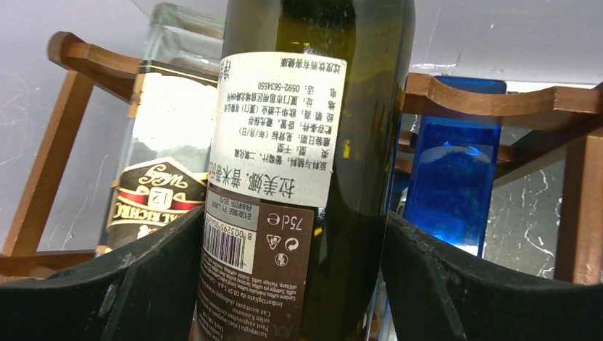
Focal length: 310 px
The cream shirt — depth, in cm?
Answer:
I don't see any cream shirt in this image.
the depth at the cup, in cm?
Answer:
The camera can't see the cup from here.
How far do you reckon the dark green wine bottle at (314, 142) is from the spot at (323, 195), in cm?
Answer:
Around 1.6 cm.
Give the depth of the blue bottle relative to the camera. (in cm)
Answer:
Around 25.0 cm.
